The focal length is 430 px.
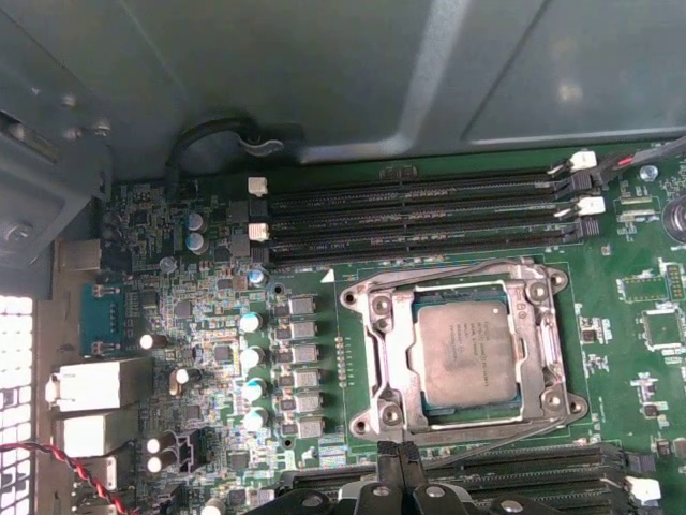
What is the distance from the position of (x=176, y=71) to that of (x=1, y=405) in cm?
12.2

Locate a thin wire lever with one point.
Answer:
(530, 431)

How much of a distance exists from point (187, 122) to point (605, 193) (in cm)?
18.8

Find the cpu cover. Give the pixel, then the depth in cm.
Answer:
(387, 347), 18.2 cm

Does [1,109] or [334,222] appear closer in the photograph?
[1,109]

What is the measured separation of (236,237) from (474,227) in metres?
0.109

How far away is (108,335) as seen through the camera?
18.5 centimetres

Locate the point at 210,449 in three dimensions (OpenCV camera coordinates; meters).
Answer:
(-0.057, 0.080, 0.182)

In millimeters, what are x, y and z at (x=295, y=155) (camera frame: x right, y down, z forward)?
(-22, -50, 196)

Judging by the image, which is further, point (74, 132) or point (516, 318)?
point (516, 318)

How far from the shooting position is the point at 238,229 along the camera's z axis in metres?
0.194

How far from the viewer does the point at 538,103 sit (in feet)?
0.533

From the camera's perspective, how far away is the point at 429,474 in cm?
17.6

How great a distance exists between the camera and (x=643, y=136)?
0.655 feet

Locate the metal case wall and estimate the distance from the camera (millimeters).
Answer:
[355,74], 140 millimeters

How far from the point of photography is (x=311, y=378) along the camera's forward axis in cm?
17.9

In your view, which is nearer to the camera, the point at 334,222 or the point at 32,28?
the point at 32,28

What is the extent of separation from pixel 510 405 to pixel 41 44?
203 mm

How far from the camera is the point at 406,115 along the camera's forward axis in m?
0.168

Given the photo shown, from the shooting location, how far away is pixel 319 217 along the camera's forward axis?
19.5cm
